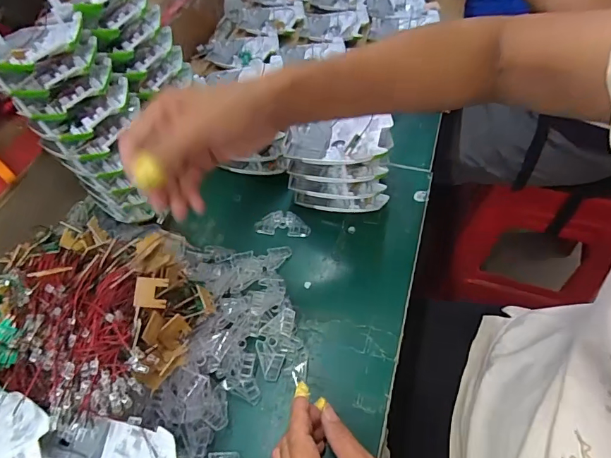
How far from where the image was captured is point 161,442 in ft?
0.959

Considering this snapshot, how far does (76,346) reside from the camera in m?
0.301

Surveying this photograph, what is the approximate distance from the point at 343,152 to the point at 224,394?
261 millimetres

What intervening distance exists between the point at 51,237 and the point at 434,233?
822 mm

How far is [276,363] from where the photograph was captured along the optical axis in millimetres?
393

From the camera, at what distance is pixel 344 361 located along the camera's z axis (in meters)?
0.399

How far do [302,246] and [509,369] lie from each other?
27.3 cm

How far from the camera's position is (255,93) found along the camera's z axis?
0.957 feet

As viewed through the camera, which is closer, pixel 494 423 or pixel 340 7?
pixel 494 423

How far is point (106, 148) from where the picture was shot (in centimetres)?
41.8

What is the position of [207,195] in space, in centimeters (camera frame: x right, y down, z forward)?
(-12.4, -4.2, 51.4)

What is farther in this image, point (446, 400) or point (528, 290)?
point (528, 290)

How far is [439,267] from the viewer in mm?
1059

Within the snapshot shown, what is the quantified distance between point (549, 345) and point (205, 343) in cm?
33.2

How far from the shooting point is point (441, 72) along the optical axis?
1.157 ft

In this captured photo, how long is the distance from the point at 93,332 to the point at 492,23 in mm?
403

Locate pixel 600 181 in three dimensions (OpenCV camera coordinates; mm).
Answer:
(532, -86, 777)

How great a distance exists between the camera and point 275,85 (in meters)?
0.293

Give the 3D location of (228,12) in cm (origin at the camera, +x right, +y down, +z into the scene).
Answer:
(-14.5, -40.7, 76.6)

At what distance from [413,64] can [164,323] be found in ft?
0.972

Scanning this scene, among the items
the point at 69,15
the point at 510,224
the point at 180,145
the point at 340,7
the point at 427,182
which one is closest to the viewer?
the point at 180,145

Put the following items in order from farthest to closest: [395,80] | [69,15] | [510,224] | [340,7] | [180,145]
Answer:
1. [510,224]
2. [340,7]
3. [69,15]
4. [395,80]
5. [180,145]
